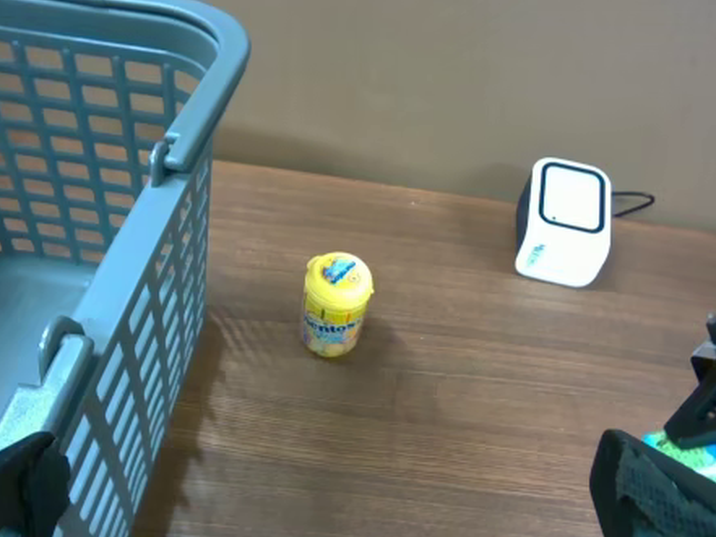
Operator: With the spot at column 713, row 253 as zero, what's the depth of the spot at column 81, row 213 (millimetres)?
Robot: -204
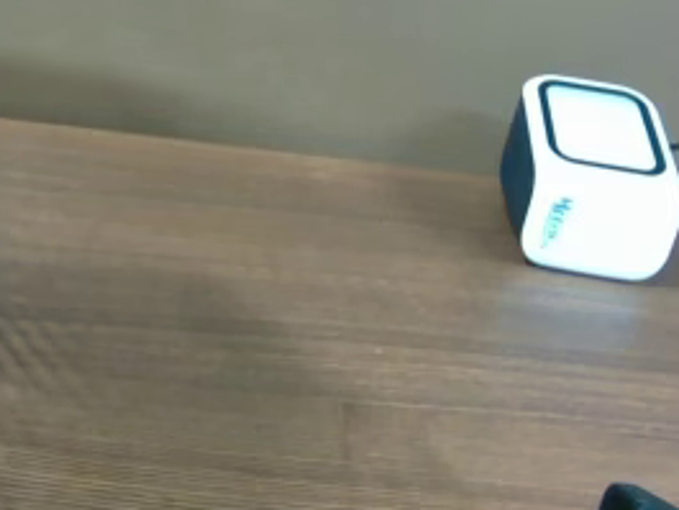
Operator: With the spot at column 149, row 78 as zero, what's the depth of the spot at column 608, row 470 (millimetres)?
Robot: -206
